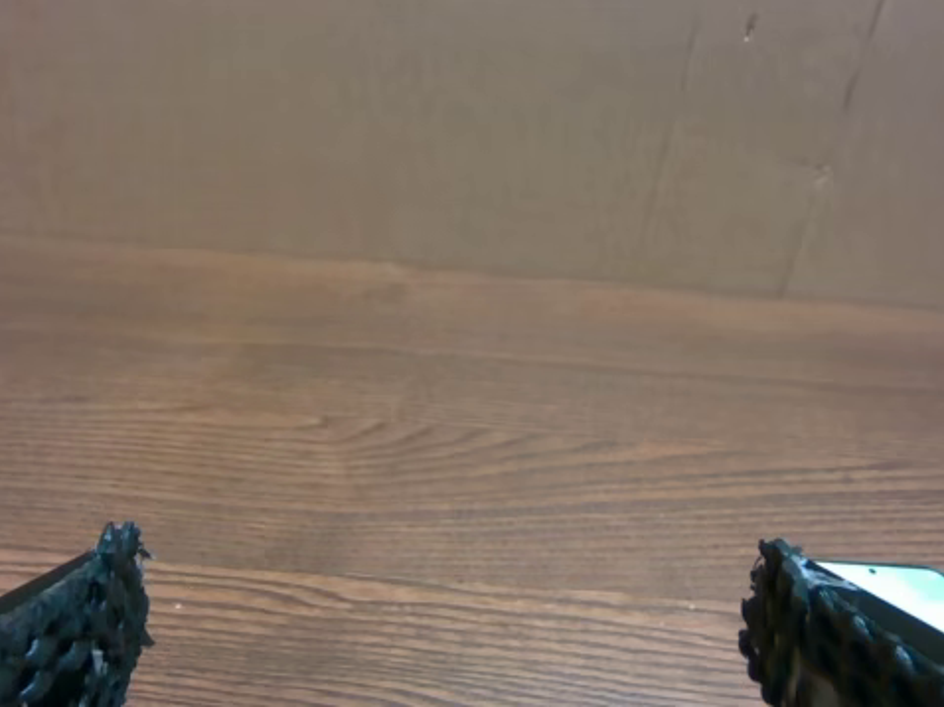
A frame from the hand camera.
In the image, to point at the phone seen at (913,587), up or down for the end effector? To line up on the phone seen at (913,587), the camera view shows the gripper should go down.
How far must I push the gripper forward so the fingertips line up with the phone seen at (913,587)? Depth-wise, along the approach, the phone seen at (913,587) lies in front of the fingers by 15.4 cm.
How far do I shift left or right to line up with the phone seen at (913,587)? Compared with the fingertips, the phone seen at (913,587) sits off to the side by 22.0 cm to the right.
